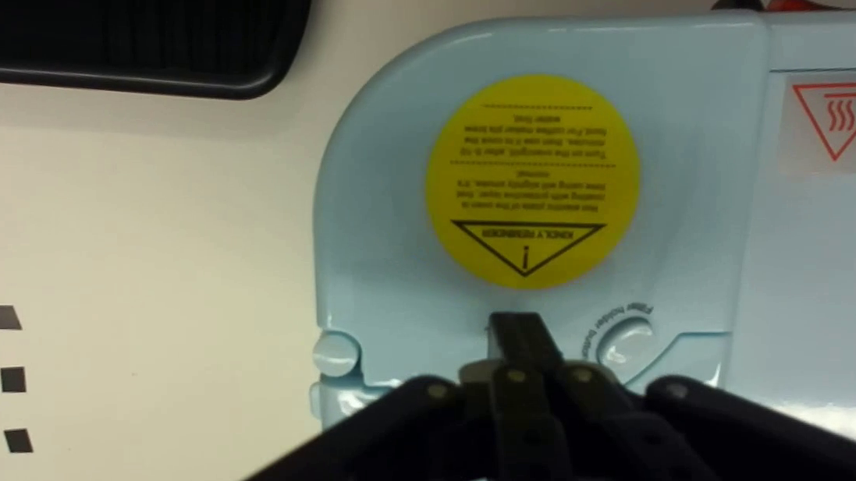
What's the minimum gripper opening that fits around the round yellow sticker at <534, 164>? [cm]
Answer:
6.4 cm.
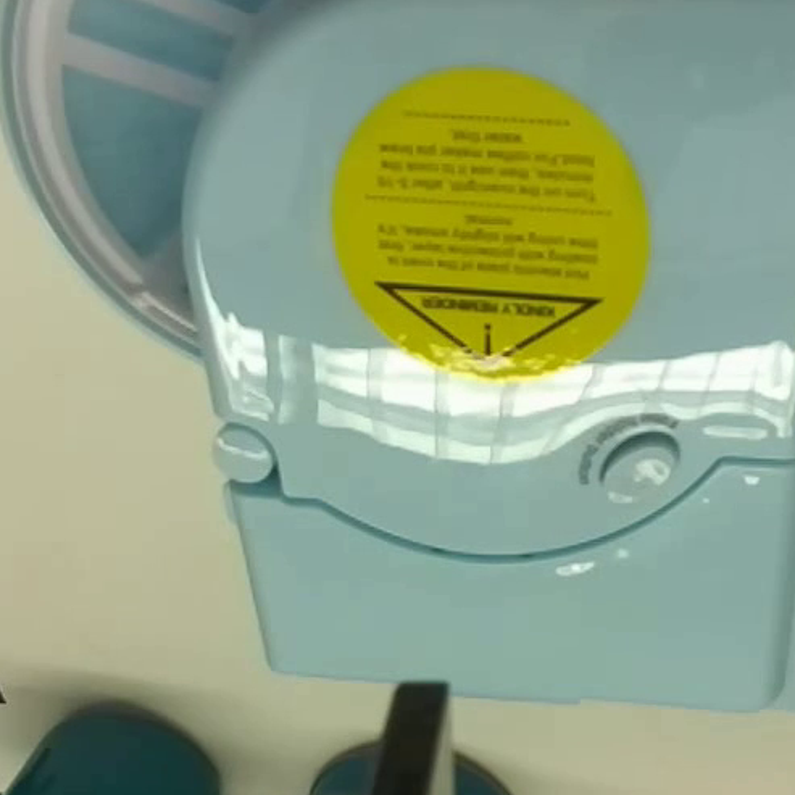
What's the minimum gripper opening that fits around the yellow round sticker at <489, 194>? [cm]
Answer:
6.4 cm.
